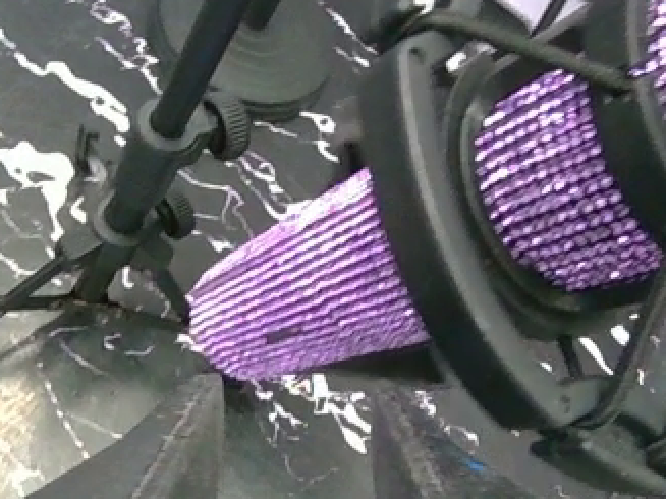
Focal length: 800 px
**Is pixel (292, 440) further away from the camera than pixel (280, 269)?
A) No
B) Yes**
B)

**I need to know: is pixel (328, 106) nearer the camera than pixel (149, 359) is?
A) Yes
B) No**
B)

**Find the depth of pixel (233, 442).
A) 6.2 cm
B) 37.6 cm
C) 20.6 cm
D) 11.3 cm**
B)

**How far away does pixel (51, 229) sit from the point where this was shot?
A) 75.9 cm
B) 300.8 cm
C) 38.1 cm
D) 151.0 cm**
C)

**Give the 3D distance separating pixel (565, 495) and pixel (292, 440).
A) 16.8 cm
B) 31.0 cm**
A)

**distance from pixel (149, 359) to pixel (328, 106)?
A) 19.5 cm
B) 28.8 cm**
A)

